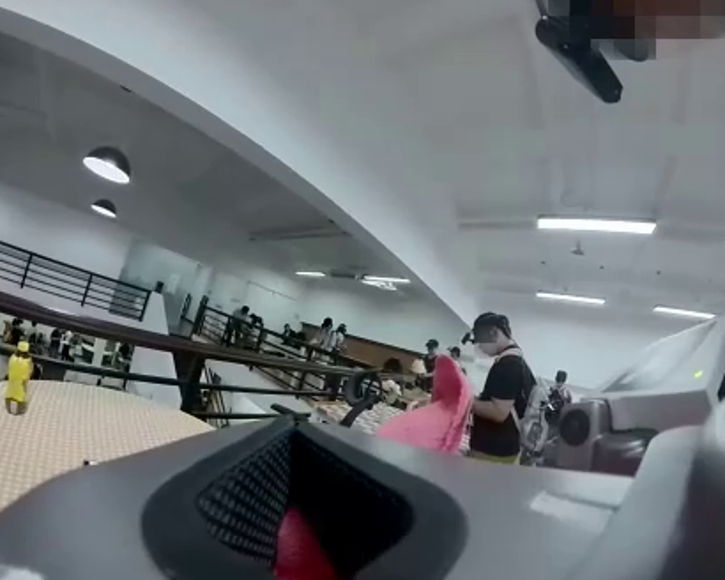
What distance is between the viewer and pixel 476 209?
401.6cm

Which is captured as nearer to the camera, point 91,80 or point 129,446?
point 129,446

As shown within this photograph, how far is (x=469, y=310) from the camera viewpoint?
19.294ft

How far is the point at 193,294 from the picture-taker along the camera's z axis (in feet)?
20.073

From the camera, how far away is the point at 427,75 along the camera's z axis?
207.1 cm

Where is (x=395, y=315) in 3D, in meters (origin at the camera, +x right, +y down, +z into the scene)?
(0.874, 0.675, 7.169)

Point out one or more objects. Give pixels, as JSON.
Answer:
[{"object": "yellow bottle", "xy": [18, 379]}]

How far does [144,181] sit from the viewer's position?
4295 millimetres

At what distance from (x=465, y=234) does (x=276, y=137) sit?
395.4cm

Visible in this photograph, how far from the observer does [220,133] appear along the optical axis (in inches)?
48.92

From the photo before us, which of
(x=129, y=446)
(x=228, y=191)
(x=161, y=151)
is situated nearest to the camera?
(x=129, y=446)

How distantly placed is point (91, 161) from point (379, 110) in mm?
2878

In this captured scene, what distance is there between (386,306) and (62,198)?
26.565ft

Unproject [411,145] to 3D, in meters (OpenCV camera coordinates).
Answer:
(0.600, -1.609, 2.853)

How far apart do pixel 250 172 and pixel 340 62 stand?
285.8 centimetres

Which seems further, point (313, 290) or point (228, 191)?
point (313, 290)

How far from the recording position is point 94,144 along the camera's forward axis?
2.954 m

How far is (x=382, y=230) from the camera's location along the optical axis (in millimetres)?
2500
